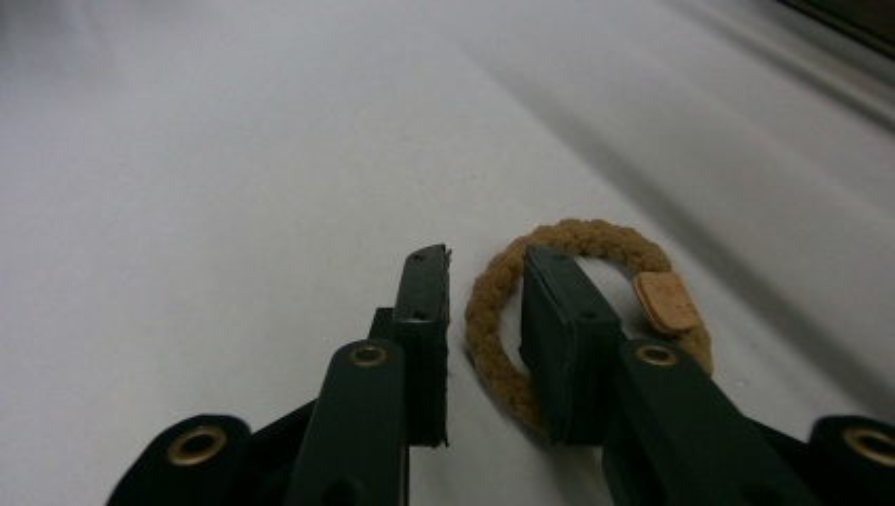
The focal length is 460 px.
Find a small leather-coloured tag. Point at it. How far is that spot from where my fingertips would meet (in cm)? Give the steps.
Where the fingertips would meet: pixel (483, 279), depth ≈ 11.2 cm
Small leather-coloured tag: pixel (672, 315), depth ≈ 10.2 cm
Forward = object depth − fingertip depth = 10.2 − 11.2 = -1.0 cm
Right of the fingertips ≈ 4.2 cm
Down from the fingertips ≈ 0.7 cm
Total distance = √(forward² + right² + down²) = √((-1.0)² + 4.2² + 0.7²) = 4.4 cm
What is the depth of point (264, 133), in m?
0.162
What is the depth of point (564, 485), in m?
0.098
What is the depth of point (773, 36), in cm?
15.1
